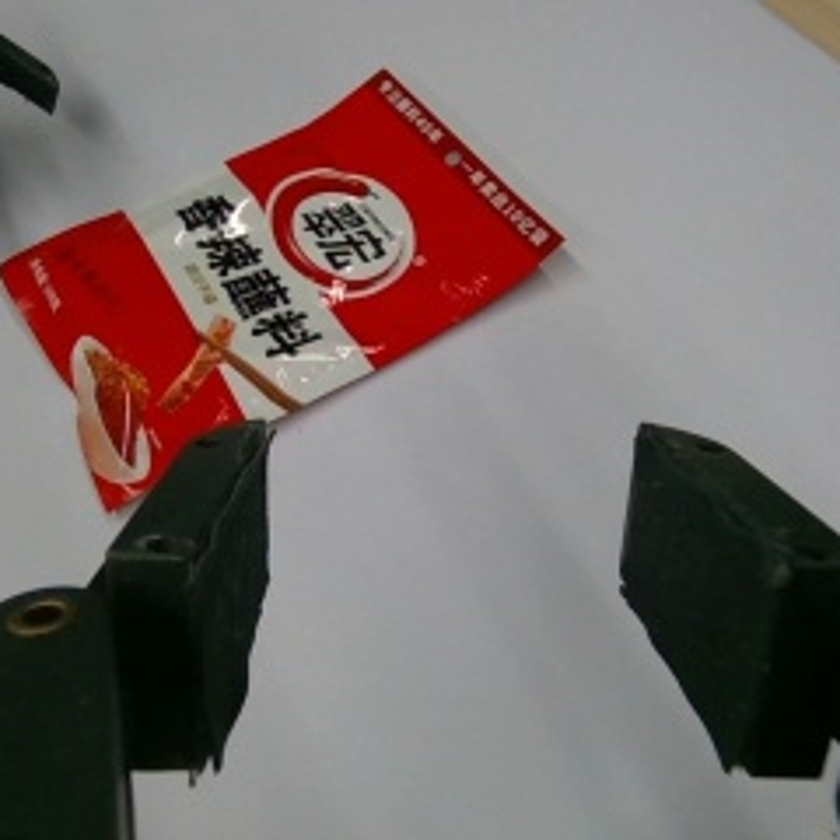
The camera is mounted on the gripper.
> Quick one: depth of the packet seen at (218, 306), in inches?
13.6
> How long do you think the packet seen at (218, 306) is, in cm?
22.0
